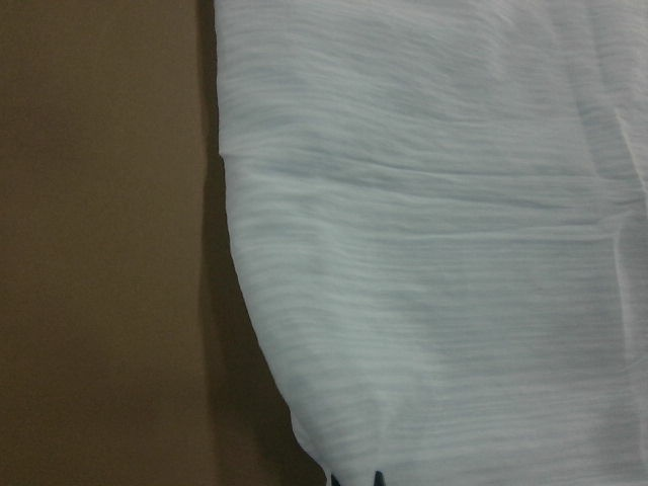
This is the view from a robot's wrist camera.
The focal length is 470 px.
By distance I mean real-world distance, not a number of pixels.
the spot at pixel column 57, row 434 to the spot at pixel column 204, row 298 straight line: 6.5 cm
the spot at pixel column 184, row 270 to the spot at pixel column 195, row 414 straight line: 5.2 cm
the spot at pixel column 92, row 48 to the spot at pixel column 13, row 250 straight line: 8.6 cm
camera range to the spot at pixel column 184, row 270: 17.8 cm
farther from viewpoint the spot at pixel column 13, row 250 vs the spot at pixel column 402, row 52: the spot at pixel column 402, row 52
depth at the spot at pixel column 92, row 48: 18.9 cm
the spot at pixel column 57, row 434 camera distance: 15.6 cm
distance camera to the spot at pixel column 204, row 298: 17.8 cm
